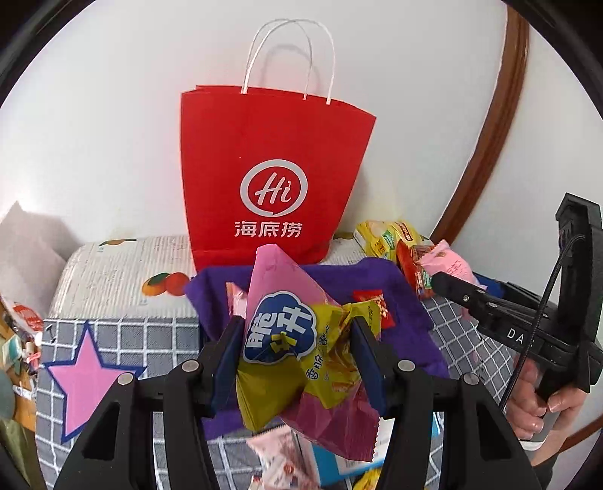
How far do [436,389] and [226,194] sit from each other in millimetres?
276

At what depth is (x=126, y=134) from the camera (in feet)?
0.80

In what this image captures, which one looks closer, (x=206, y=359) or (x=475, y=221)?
(x=206, y=359)

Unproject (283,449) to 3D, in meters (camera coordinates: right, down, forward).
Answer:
(-0.014, 0.202, 0.189)

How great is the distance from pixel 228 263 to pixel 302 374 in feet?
0.90

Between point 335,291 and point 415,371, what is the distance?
0.996 ft

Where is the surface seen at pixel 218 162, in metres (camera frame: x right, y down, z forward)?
(-0.087, -0.110, 0.230)

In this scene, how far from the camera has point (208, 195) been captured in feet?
0.85

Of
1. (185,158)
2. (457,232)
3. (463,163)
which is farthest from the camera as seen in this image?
(457,232)

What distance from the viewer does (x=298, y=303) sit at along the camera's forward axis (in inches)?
4.15

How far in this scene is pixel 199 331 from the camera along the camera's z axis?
0.25m

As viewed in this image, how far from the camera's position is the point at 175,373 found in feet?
0.22

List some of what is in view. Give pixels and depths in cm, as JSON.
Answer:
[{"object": "purple cloth", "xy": [407, 302], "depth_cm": 35.7}, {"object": "pink-and-yellow chip bag", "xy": [294, 339], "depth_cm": 9.6}]

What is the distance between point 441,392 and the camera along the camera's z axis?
61 millimetres

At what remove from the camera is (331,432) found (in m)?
0.09

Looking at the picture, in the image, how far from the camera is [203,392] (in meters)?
0.07

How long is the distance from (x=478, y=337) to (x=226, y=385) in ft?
1.69

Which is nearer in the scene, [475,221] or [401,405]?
[401,405]
